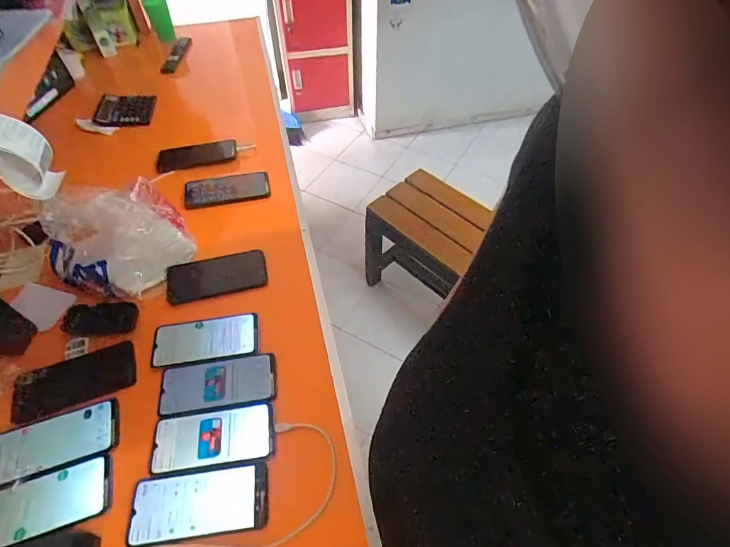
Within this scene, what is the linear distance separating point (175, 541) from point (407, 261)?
4.200 ft

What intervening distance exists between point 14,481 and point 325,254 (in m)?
1.456

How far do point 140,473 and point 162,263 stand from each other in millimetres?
330

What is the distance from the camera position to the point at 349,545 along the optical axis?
60.0 cm

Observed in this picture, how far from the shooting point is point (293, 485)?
1.774 ft

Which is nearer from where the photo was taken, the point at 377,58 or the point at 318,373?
the point at 318,373

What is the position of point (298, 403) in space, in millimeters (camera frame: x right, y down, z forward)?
(-180, 352, 1123)

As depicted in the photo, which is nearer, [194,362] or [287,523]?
[287,523]

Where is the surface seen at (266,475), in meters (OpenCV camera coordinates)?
(-0.129, 0.263, 0.541)

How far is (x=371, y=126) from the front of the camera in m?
2.746

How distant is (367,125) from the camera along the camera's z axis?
8.590ft

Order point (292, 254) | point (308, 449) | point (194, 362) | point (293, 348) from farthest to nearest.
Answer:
point (293, 348) → point (292, 254) → point (194, 362) → point (308, 449)

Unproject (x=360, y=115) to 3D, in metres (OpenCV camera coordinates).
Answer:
(-0.025, -0.968, 2.536)

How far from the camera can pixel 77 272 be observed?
65.1 centimetres

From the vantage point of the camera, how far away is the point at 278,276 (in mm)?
986

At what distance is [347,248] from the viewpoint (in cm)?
203.2

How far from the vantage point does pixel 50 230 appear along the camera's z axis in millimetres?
676

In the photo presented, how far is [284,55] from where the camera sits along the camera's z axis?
2352 mm

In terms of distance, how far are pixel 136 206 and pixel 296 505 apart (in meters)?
0.523

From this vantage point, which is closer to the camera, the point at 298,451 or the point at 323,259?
the point at 298,451

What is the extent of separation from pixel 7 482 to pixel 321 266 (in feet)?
4.416

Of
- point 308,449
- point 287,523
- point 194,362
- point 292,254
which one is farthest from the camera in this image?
point 292,254

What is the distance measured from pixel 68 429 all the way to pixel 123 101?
90.2 cm
